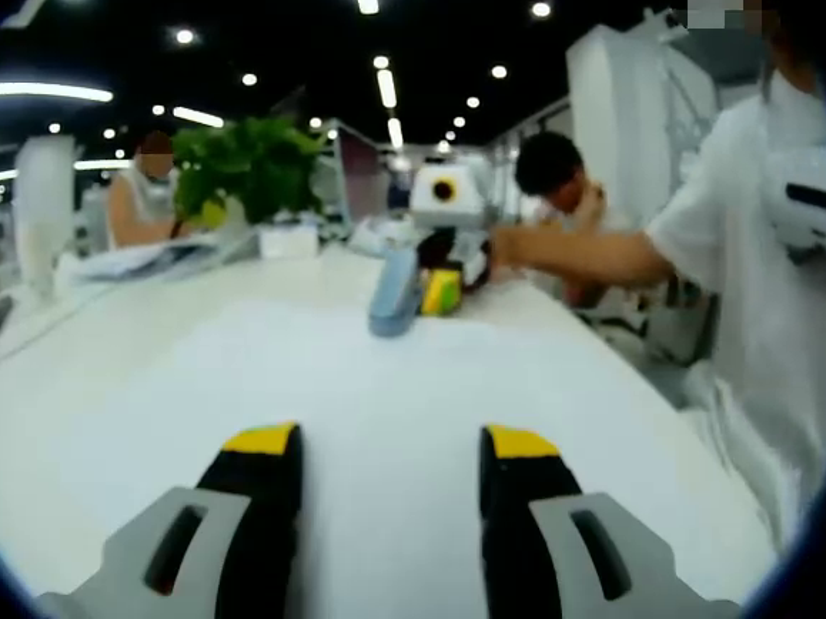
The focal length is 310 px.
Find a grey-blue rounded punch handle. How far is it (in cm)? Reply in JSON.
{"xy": [394, 304], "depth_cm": 20.2}
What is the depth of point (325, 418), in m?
0.13
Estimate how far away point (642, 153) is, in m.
1.62
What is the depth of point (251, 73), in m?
3.04
